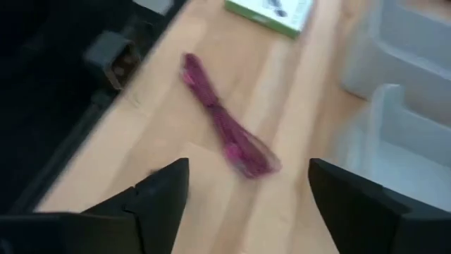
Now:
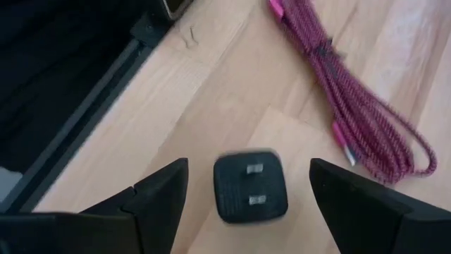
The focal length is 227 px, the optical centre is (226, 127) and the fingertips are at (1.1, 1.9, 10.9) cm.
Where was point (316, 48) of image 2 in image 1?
[213, 103]
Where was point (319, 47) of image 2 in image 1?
[214, 102]
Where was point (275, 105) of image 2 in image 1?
[189, 139]
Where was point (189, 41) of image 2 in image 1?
[133, 103]
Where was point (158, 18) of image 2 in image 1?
[110, 89]
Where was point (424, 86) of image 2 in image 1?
[277, 123]
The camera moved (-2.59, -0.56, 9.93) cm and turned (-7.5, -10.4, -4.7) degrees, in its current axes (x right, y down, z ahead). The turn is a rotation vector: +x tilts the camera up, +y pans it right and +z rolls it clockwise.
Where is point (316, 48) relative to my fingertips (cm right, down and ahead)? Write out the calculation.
Same point in image 1: (213, 103)
Lens distortion: small
With the camera's turn undone = (213, 103) rotated by (7.5, 10.4, 4.7) degrees = (258, 73)
Disparity in x = 258 - 316 = -58 px
Pixels from centre = 258 - 226 = 32 px
Depth = (focal length * move right - pixels from centre * move ahead) / disparity = (227 * (-2.59) - 32 * 9.93) / (-58) = (-587.93 - 317.76) / (-58) = -905.69 / (-58) = 15.6 cm
Right of the camera = (x - centre x) * depth / focal length = (316 - 226) * 15.6 / 227 = 6.2 cm
Down from the camera = (y - centre y) * depth / focal length = (48 - 127) * 15.6 / 227 = -5.4 cm
Offset = (right, down, depth) - fingertips = (6.2, -5.4, 15.6) - (1.1, 1.9, 10.9) = (5.1, -7.3, 4.7) cm
Between the fingers? no
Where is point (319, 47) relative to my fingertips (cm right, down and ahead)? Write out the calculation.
Same point in image 1: (214, 102)
Lens distortion: small
With the camera's turn undone = (214, 102) rotated by (7.5, 10.4, 4.7) degrees = (259, 72)
Disparity in x = 259 - 319 = -60 px
Pixels from centre = 259 - 226 = 33 px
Depth = (focal length * move right - pixels from centre * move ahead) / disparity = (227 * (-2.59) - 33 * 9.93) / (-60) = (-587.93 - 327.69) / (-60) = -915.62 / (-60) = 15.3 cm
Right of the camera = (x - centre x) * depth / focal length = (319 - 226) * 15.3 / 227 = 6.3 cm
Down from the camera = (y - centre y) * depth / focal length = (47 - 127) * 15.3 / 227 = -5.4 cm
Offset = (right, down, depth) - fingertips = (6.3, -5.4, 15.3) - (1.1, 1.9, 10.9) = (5.2, -7.3, 4.4) cm
Between the fingers? no
